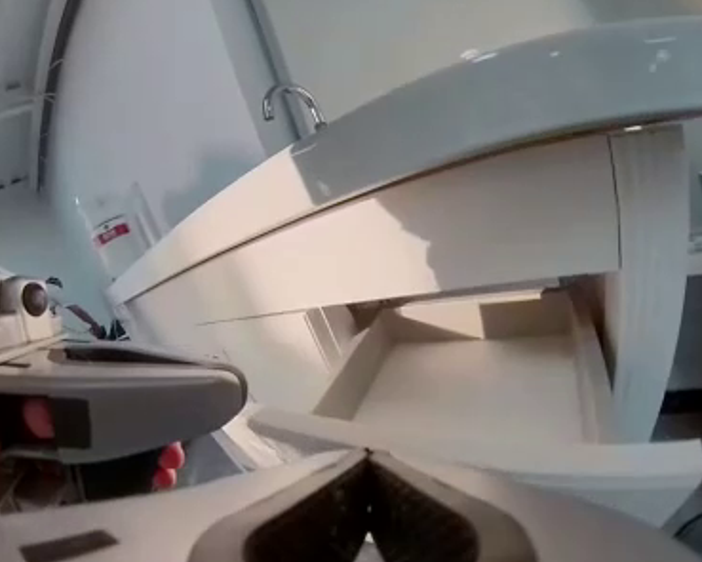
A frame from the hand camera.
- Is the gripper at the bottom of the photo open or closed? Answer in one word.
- Closed
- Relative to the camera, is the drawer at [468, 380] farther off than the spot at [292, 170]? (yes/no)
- Yes.
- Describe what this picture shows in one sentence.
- A gripper is in front of a white counter with a pulled-out, empty drawer, and a curved metal faucet rises behind the countertop.
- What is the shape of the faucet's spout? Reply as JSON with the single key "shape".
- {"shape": "curved hook"}
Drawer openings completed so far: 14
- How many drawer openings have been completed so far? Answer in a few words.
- 14 drawer openings
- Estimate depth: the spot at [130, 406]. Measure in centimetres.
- 8.3 cm.
